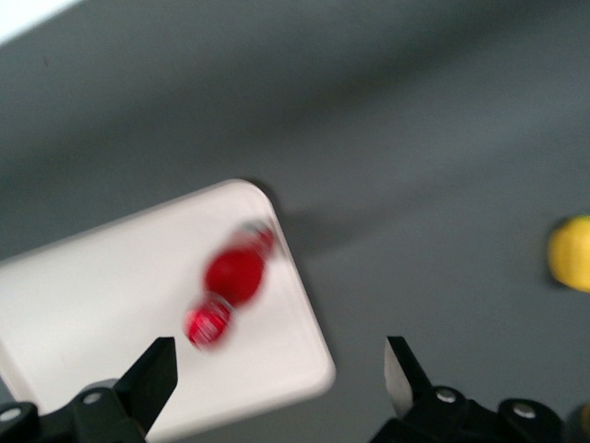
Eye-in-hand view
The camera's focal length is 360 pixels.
Which is at less depth: the spot at pixel (538,326) or the spot at pixel (369,13)?
the spot at pixel (369,13)
Please identify which of the spot at pixel (381,378) and the spot at pixel (412,34) is nearest the camera.
the spot at pixel (412,34)
distance from camera to the spot at pixel (469,341)?
422mm
